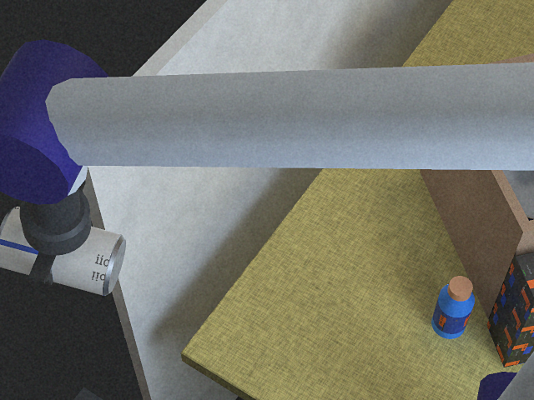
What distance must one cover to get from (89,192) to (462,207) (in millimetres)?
529

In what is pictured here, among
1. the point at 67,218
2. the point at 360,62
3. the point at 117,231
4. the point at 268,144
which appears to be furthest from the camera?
the point at 360,62

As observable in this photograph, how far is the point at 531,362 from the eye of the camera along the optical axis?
87.4cm

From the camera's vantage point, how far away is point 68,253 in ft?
3.110

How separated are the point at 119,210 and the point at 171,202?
4.85 inches

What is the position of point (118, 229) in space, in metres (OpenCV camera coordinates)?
(-0.173, 0.035, 1.094)

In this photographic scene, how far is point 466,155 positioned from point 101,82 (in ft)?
0.957

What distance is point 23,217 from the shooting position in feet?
2.937

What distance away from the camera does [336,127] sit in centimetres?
63.3

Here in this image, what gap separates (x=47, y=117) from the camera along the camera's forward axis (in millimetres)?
728

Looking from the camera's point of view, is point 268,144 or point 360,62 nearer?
point 268,144

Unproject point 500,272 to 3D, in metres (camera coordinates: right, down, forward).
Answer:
(0.298, 0.093, 1.198)

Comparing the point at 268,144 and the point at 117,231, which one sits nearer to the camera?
the point at 268,144

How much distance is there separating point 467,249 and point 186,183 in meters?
0.402

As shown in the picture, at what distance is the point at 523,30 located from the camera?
5.219 ft

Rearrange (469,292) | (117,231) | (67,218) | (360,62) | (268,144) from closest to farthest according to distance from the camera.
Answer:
(268,144) → (67,218) → (117,231) → (469,292) → (360,62)

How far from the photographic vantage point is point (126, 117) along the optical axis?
700 mm

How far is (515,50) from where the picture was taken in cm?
156.5

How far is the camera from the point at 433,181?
4.496ft

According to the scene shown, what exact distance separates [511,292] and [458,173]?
18.8 cm

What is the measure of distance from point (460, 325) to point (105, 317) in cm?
99.4

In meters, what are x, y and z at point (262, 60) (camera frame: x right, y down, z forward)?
(-0.006, -0.183, 1.227)
